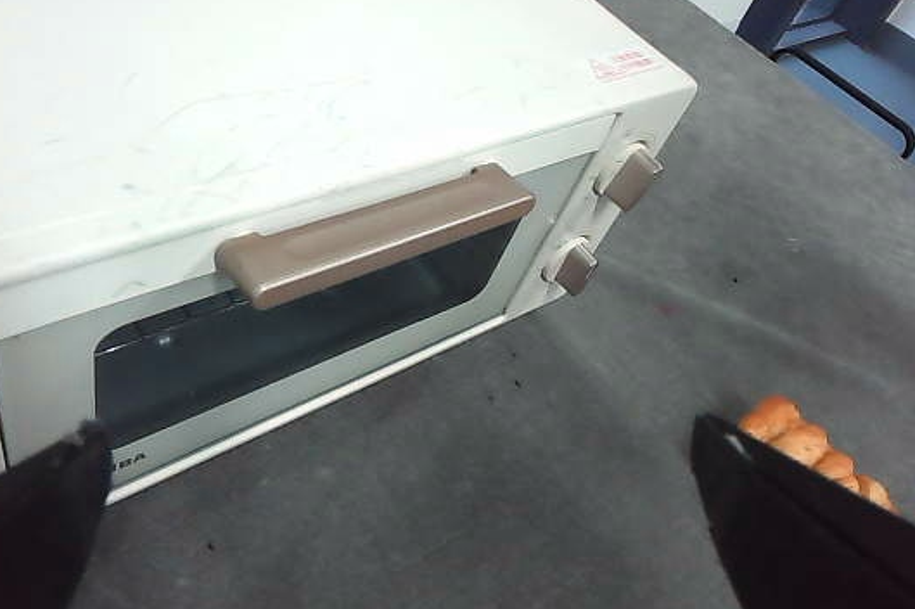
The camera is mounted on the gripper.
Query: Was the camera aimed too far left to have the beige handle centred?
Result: No
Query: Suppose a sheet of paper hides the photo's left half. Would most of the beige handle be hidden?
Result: Yes
